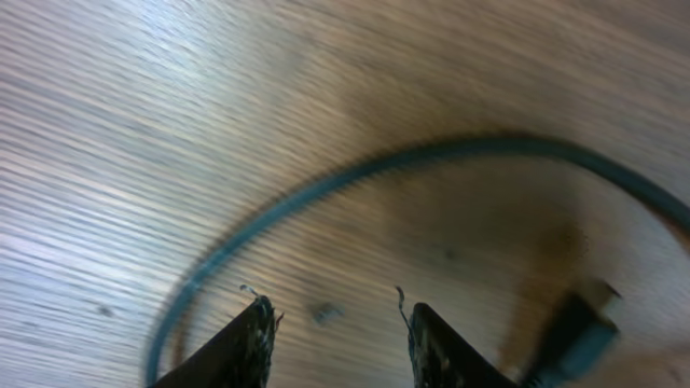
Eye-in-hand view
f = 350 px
How far from the camera would you say the spot at column 583, row 285 is (meters)?
about 0.133 m
I'm wondering how far the spot at column 298, row 240 is from the spot at column 208, row 223. Measure in meters.
about 0.030 m
Find the depth of the spot at column 298, row 240. Measure in meters.
about 0.118 m
Depth of the spot at column 388, row 99 from the viewer (meters)?
about 0.107 m
